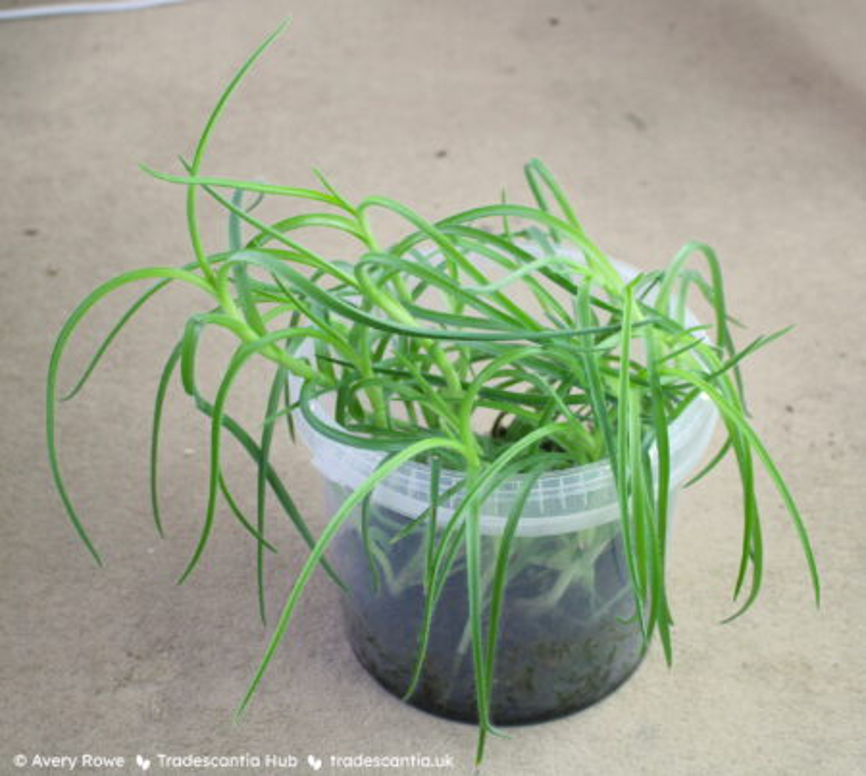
From this photo, how wide is the potted plant at 462,430 in centimeters? Return JSON.

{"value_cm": 23.6}

Say the depth of the potted plant at 462,430. Report lengths in centimeters. Return JSON.

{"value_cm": 59.6}

